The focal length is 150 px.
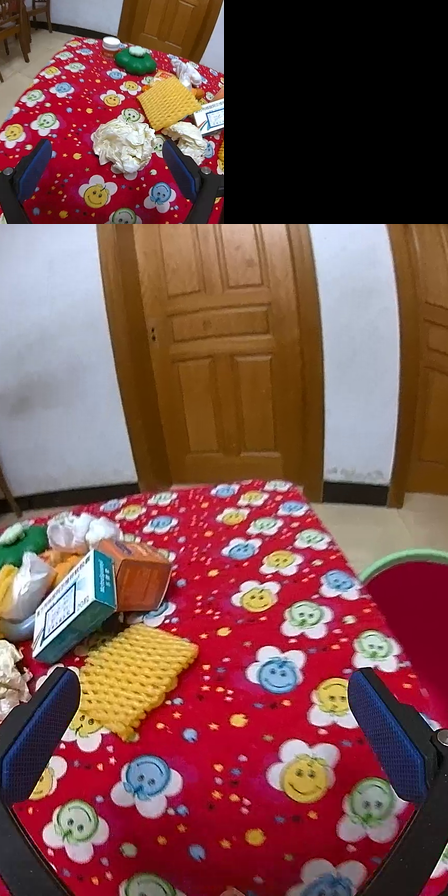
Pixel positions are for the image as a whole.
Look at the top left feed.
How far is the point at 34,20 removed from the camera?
1.664 meters

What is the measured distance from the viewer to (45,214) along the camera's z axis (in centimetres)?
11.5

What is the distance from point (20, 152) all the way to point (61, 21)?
6.602 feet

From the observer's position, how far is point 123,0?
1.195 meters

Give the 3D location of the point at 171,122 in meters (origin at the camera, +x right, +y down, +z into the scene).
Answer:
(0.079, 0.015, 0.185)

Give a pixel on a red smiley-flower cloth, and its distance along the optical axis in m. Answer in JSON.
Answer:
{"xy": [67, 109], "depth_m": 0.212}

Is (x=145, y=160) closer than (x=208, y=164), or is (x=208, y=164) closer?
(x=145, y=160)

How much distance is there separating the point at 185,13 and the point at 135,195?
173.9cm

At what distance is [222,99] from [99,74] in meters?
0.235

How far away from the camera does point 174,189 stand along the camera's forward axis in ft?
0.499

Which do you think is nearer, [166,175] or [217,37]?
[166,175]

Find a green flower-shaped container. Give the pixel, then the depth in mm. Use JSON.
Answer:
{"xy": [135, 62], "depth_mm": 293}

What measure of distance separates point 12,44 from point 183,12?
2.121m

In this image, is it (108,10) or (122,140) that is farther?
(108,10)

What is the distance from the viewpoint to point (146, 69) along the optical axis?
297mm

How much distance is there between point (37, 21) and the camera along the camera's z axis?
1.687 meters

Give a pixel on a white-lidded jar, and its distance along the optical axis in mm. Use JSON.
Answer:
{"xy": [111, 46], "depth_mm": 306}

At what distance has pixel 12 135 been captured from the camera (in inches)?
6.55

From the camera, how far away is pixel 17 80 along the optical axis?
1.037 meters

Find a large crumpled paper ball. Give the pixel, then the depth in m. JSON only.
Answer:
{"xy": [125, 146], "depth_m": 0.144}

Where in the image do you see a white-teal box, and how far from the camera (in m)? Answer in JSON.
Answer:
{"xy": [219, 116], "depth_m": 0.192}

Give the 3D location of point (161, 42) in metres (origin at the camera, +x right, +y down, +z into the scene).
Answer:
(0.599, -0.823, 1.542)
